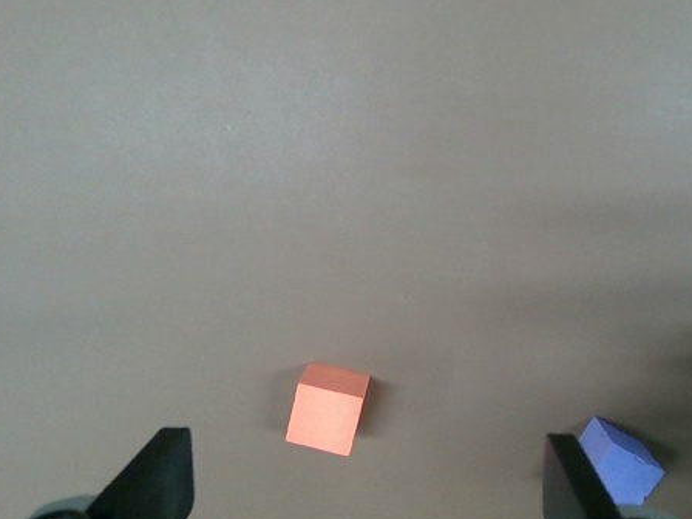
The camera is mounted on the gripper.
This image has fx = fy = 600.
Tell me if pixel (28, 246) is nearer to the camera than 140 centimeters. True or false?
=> true
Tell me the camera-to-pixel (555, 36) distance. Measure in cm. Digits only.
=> 52.9
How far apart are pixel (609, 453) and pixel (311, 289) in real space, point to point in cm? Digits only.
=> 32.1
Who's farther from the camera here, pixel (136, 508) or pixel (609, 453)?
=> pixel (609, 453)
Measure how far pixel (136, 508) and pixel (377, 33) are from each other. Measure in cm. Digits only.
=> 50.3
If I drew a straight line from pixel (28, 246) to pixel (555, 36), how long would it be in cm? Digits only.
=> 55.6
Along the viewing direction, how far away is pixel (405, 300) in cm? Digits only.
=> 59.3
